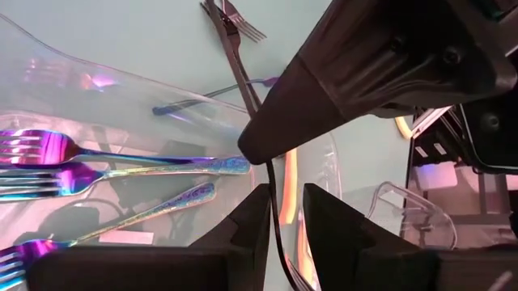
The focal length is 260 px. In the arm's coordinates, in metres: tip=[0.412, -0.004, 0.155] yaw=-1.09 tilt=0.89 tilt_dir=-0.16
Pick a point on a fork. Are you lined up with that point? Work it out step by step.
Fork: pixel (19, 255)
Going straight down, the gripper lands at: (168, 216)
Gap right in the picture: about -0.093 m
Gap up in the picture: about -0.028 m
Picture right, in the arm's axes = (cos(yaw), sin(yaw)) = (cos(-1.09), sin(-1.09)) = (0.462, -0.887)
Picture up, in the arm's axes = (-sin(yaw), cos(yaw)) = (0.887, 0.462)
Move = gap right * picture right + gap up * picture up = -0.093 * (0.462, -0.887) + (-0.028) * (0.887, 0.462) = (-0.068, 0.070) m
Goal = tip + move = (0.412, -0.004) + (-0.068, 0.070) = (0.344, 0.066) m
Length of the move = sqrt((-0.068)^2 + 0.070^2) = 0.098 m
Lined up (within 0.02 m)? 0.098 >= 0.02, so no
